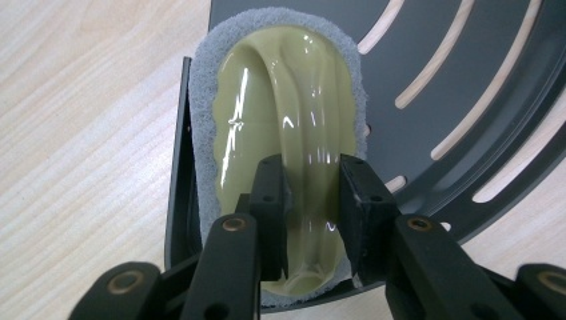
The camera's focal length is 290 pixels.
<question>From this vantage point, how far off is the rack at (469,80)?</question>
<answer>Roughly 178 mm</answer>
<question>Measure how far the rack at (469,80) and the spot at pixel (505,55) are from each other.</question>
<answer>Roughly 27 mm</answer>
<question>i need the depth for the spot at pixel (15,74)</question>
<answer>Roughly 165 mm</answer>
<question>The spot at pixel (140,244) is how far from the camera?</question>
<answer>Roughly 181 mm</answer>
